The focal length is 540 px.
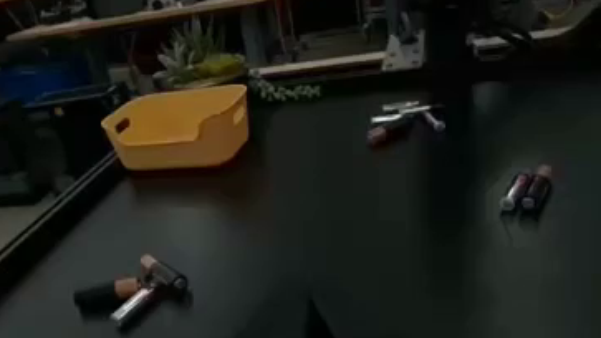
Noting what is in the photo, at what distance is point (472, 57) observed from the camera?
68.5 centimetres

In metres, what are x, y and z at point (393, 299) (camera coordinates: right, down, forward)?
(0.056, 0.080, 0.330)

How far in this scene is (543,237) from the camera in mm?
361

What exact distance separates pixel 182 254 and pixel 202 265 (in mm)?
28

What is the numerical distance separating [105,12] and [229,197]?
2.676 metres

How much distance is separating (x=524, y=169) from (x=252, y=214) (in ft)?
0.733

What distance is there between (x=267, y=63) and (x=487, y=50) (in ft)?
8.031

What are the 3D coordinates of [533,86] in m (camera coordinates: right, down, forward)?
(0.249, -0.087, 0.607)

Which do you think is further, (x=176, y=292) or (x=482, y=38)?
(x=482, y=38)

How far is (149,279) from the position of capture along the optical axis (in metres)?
0.389

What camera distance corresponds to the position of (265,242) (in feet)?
1.355

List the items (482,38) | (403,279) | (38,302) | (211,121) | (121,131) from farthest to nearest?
(482,38) → (121,131) → (211,121) → (38,302) → (403,279)

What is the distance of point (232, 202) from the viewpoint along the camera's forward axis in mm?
484

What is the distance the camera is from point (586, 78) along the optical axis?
1.983ft

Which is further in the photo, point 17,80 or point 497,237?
point 17,80

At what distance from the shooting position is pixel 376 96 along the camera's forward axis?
2.213 feet

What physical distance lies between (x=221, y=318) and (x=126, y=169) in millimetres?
311

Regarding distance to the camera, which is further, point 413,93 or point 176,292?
point 413,93

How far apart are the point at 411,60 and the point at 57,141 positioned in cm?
214.7

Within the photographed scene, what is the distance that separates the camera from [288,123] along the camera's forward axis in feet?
2.118

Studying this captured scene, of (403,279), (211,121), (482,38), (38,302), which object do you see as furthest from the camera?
(482,38)

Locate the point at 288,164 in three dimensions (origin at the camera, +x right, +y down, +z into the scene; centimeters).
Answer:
(-1.3, -0.3, 53.6)

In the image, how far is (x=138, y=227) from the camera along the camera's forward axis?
472 millimetres
